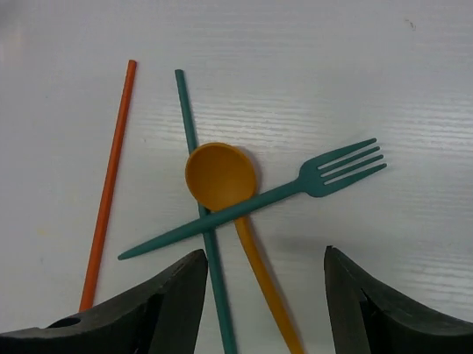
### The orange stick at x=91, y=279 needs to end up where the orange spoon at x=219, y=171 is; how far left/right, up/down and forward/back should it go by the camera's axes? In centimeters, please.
9.6 cm to the right, 7.1 cm up, 3.6 cm back

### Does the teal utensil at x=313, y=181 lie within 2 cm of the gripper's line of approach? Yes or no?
no

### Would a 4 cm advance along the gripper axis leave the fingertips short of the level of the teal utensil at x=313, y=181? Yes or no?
yes

